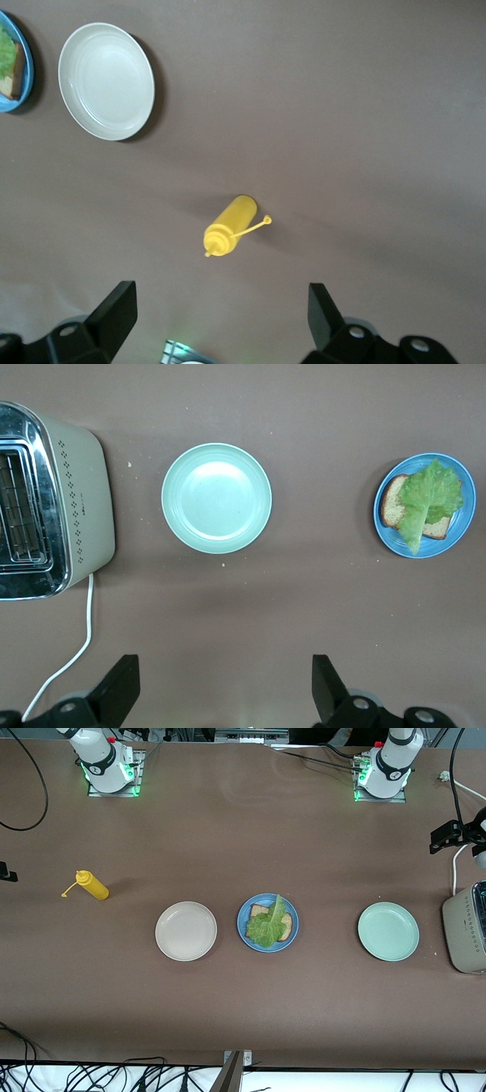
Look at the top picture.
> The table at (221, 311) — depth?
[A] 630 mm
[B] 1893 mm
[C] 1092 mm
[A] 630 mm
> in the picture how much farther away the spot at pixel (131, 77) is than the spot at pixel (248, 22)
[A] 49 mm
[B] 70 mm
[B] 70 mm
> how far away is the spot at pixel (385, 280) from the camera in this shot
[A] 235 mm
[B] 1120 mm
[C] 513 mm
[D] 107 mm
[C] 513 mm
> Depth reading at the spot at pixel (260, 84)?
[A] 787 mm
[B] 1303 mm
[C] 287 mm
[D] 475 mm
[D] 475 mm
> If I'm looking through this camera, how far away is the spot at pixel (329, 324)?
[A] 57 mm
[B] 113 mm
[B] 113 mm
> does the spot at pixel (273, 318) sit further than 410 mm away from the lens
[A] No
[B] Yes
[B] Yes
